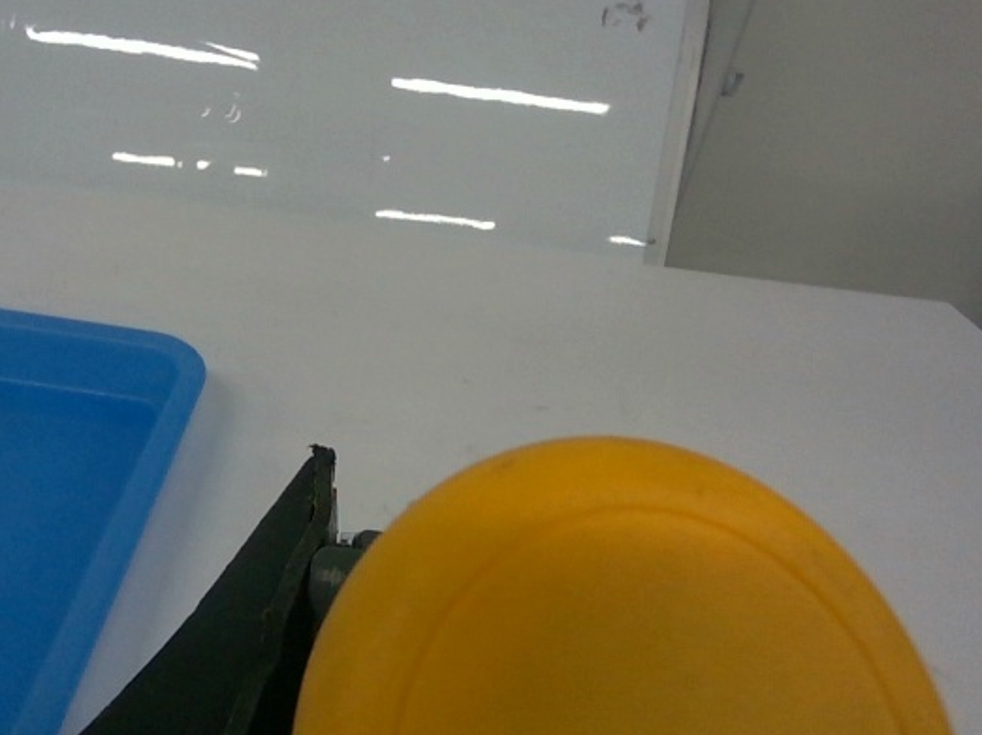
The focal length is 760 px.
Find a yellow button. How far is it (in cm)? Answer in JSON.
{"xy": [627, 606], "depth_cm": 6.3}
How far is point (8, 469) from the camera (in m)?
0.345
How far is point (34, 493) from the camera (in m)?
0.336
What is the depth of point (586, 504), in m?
0.068
